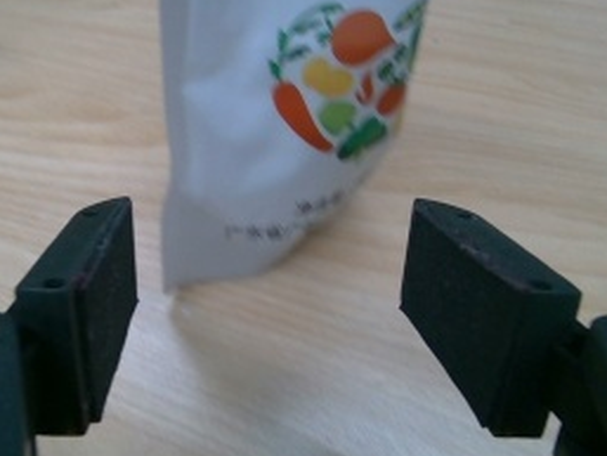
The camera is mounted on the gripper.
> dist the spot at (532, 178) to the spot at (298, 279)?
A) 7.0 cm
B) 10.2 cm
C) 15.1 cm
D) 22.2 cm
B
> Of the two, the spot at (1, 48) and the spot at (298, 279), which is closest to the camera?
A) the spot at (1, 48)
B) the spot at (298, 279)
B
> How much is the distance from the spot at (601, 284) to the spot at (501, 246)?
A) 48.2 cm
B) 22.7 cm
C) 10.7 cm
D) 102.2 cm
C
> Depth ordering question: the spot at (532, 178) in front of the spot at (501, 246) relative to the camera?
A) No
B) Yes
A
